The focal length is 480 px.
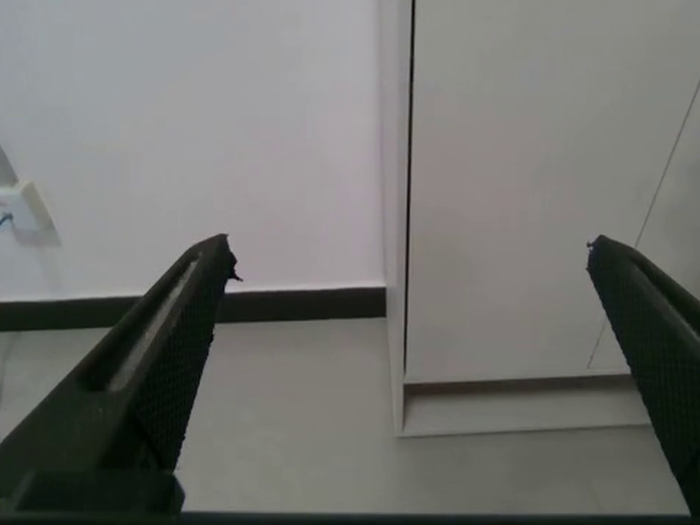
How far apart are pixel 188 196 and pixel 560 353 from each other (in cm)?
52.4

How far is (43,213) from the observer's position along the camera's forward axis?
676 mm

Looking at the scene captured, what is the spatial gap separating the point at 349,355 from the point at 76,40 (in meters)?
0.535

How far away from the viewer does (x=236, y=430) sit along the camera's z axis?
0.653m

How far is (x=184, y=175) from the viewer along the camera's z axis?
65.0 cm

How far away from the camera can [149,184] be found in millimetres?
657

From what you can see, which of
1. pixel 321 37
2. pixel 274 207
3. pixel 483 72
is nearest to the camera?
pixel 483 72

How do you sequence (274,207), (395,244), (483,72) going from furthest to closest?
(274,207), (395,244), (483,72)

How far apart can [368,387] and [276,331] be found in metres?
0.181

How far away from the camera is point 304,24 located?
1.790ft

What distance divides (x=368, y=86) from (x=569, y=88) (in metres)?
0.288

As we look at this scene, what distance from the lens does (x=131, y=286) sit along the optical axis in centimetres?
75.3

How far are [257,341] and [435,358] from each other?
335mm

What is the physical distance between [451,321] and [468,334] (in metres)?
0.031

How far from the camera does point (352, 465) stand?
61.0 centimetres

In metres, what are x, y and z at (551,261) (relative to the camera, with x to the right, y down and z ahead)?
(0.195, -0.001, 0.450)

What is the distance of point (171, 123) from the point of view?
0.610m

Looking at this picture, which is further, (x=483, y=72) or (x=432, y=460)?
(x=432, y=460)

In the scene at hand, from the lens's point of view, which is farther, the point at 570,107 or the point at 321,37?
the point at 321,37

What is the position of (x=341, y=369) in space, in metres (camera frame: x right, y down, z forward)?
(-0.014, 0.162, 0.715)

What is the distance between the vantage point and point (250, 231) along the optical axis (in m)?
0.700

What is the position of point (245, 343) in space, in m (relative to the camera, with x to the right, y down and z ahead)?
(-0.167, 0.128, 0.758)
